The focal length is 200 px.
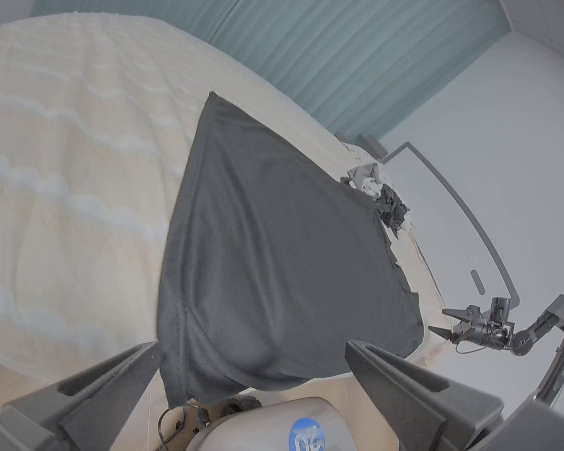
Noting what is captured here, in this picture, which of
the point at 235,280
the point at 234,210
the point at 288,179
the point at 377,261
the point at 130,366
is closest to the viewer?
the point at 130,366

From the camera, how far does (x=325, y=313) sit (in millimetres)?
212

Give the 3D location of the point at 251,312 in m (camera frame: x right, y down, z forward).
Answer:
(-0.022, 0.067, 0.144)

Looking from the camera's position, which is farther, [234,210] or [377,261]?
[377,261]

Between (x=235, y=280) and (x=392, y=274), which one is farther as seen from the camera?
(x=392, y=274)

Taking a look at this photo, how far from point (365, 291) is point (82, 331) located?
35.6cm

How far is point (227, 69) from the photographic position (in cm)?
62.8

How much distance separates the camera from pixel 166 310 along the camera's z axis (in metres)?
0.099

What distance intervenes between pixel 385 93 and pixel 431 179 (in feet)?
2.891

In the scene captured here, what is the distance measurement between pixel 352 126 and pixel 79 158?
2176 millimetres

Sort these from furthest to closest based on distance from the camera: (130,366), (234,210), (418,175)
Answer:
(418,175)
(234,210)
(130,366)

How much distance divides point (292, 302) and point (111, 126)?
0.240 metres

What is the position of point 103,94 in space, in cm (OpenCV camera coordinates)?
(-18.8, -15.4, 14.8)

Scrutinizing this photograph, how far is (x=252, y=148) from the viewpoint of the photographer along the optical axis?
29.0cm

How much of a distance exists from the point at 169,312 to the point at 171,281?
19 millimetres

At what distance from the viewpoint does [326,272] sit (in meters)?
0.254

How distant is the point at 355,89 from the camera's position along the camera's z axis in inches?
62.15

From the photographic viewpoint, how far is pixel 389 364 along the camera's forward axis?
6.3cm

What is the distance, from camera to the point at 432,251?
3.968 feet

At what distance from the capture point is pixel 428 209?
134.4cm

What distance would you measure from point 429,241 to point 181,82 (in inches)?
62.00

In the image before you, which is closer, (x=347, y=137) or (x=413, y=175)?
(x=413, y=175)

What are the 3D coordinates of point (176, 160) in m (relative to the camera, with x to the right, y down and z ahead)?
(-0.099, -0.065, 0.174)
